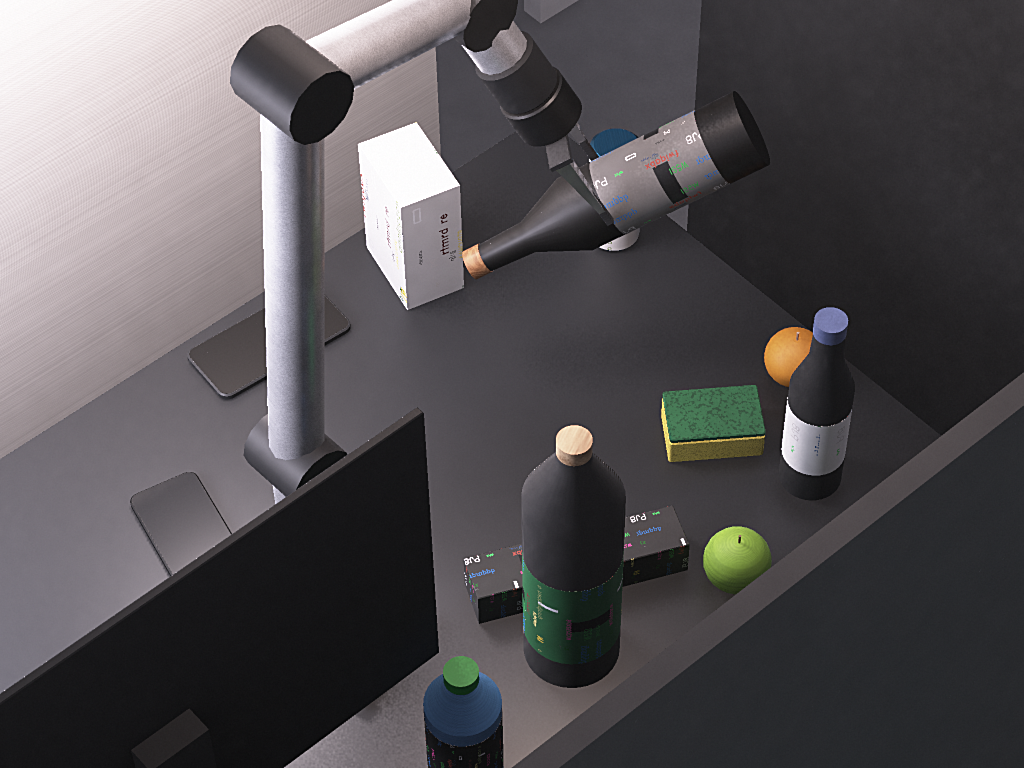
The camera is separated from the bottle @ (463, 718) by 2.08 m.
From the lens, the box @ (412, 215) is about 2.42 m away.
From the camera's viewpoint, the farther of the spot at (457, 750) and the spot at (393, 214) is the spot at (393, 214).
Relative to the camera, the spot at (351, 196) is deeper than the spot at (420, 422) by 1.00 m.
